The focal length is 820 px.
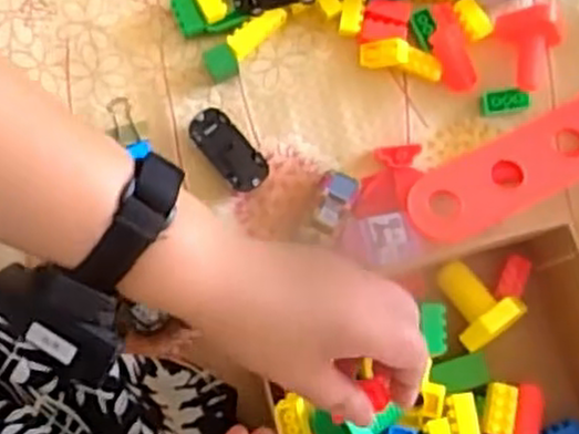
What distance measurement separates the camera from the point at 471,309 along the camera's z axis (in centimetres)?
54.7

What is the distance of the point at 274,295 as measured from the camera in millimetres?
399

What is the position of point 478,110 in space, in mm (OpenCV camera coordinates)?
(138, -79, 610)

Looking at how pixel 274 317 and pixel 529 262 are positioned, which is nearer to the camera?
pixel 274 317

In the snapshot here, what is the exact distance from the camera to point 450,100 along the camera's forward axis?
61.2 centimetres

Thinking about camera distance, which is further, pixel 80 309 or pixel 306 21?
pixel 306 21

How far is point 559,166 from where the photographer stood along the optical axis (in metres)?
0.600

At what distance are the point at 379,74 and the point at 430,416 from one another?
0.242 m

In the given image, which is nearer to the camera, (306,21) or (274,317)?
(274,317)

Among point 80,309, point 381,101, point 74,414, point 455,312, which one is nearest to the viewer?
point 80,309

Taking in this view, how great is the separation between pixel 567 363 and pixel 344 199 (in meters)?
0.177

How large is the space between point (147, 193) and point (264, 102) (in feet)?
0.797

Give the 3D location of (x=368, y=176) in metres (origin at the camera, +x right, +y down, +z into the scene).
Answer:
(0.057, -0.030, 0.606)

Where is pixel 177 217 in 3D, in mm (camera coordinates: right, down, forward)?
(-53, 0, 386)

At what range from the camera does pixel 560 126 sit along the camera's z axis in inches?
23.96

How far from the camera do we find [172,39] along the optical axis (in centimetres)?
60.0

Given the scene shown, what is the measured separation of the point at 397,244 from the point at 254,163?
0.383 feet

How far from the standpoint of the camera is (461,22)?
60.2 cm

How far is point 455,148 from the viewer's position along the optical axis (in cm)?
61.3

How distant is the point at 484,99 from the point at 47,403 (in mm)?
367

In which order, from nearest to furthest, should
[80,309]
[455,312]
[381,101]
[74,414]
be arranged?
[80,309], [74,414], [455,312], [381,101]

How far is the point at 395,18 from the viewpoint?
60.1cm

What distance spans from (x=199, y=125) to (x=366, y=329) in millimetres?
226
